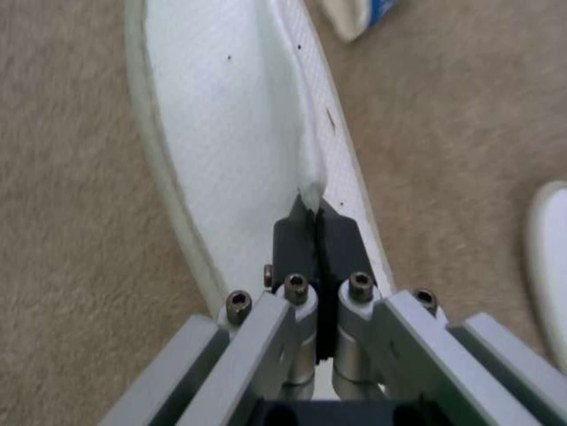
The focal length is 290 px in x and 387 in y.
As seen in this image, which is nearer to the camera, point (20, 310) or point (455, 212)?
point (20, 310)

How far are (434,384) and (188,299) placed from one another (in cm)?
17.7

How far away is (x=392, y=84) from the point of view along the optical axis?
0.254m

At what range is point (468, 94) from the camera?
0.271 metres

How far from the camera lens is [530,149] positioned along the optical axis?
0.889 ft

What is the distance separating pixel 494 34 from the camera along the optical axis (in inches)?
11.84

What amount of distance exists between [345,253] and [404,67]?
20.8 centimetres

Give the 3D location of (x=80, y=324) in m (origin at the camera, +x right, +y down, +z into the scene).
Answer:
(-0.137, 0.056, 0.190)

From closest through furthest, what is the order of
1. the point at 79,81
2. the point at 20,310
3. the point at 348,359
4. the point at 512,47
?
the point at 348,359 < the point at 20,310 < the point at 79,81 < the point at 512,47

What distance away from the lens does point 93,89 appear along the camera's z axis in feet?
0.752

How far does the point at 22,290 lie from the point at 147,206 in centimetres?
8.6

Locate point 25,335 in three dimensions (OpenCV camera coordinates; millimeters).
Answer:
(-165, 59, 182)

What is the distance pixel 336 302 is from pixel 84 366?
7.02 inches

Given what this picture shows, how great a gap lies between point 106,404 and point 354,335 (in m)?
0.175

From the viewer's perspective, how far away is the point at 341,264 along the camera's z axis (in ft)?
0.345

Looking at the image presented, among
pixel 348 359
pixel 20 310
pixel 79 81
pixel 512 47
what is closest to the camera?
pixel 348 359

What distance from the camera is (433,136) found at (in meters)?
0.250

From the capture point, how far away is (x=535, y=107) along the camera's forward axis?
28.7 centimetres

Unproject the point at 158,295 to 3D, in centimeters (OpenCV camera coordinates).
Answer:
(-9.0, 4.4, 20.5)

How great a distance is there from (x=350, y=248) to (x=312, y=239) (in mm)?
16

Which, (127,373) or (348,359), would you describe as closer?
(348,359)

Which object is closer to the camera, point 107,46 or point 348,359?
point 348,359

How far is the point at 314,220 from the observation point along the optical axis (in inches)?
5.10
